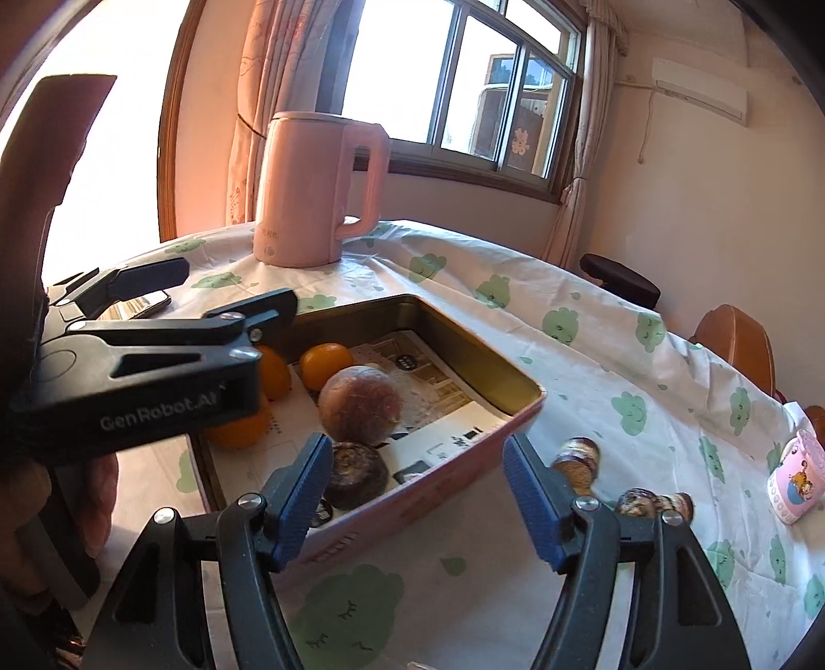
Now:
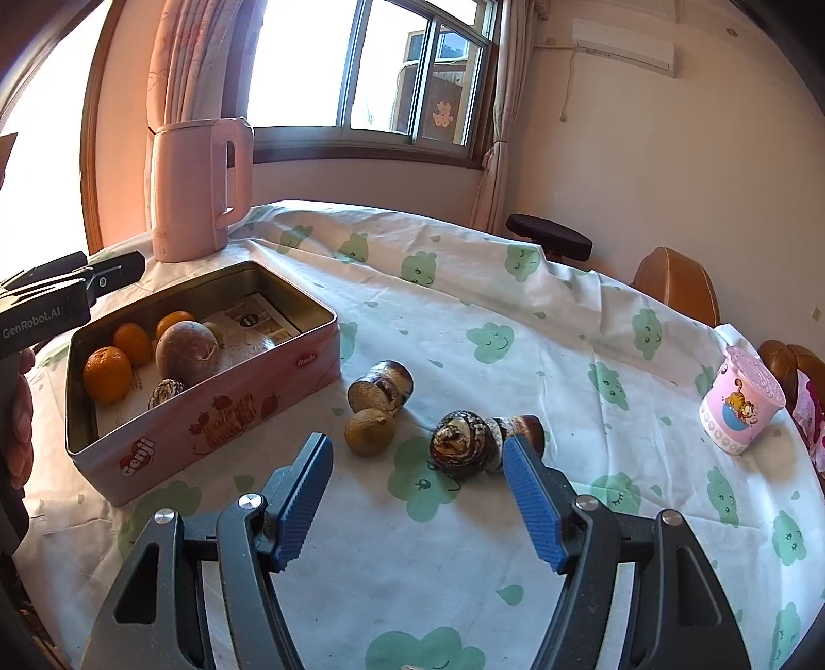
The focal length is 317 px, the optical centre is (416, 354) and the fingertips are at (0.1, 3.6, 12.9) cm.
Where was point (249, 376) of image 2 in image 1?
[478, 458]
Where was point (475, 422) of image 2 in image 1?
[656, 501]
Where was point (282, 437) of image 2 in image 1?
[485, 512]
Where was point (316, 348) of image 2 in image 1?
[525, 424]
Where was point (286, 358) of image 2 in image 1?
[505, 433]
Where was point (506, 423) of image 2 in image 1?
[674, 502]
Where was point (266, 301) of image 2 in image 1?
[423, 342]
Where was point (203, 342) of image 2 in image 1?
[396, 400]
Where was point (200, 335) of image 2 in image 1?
[392, 391]
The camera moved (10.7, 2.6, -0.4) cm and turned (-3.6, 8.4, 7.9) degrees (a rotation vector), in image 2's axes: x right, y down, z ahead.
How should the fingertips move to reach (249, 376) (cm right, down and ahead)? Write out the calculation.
Match in image 1: (478, 458)
Lens distortion: too large to triangulate
Depth by eye ≈ 16.1 cm
Right of the camera ≈ -9.4 cm
Down from the camera ≈ 1.2 cm
From the fingertips = (right, down, depth) - fingertips = (-9.4, 1.2, 16.1) - (0.1, 3.6, 12.9) = (-9.5, -2.4, 3.2) cm
If I closed now, would that point be between the fingertips? no
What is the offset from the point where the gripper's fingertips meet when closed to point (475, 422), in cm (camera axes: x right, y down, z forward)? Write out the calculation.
Match in image 1: (656, 501)
Lens distortion: too large to triangulate
Depth by eye ≈ 17.0 cm
Right of the camera = (x - centre x) * depth / focal length = (475 - 416) * 17.0 / 317 = 3.2 cm
Down from the camera = (y - centre y) * depth / focal length = (422 - 354) * 17.0 / 317 = 3.6 cm
From the fingertips = (right, down, depth) - fingertips = (3.2, 3.6, 17.0) - (0.1, 3.6, 12.9) = (3.1, 0.0, 4.1) cm
If I closed now, would that point be between the fingertips? no
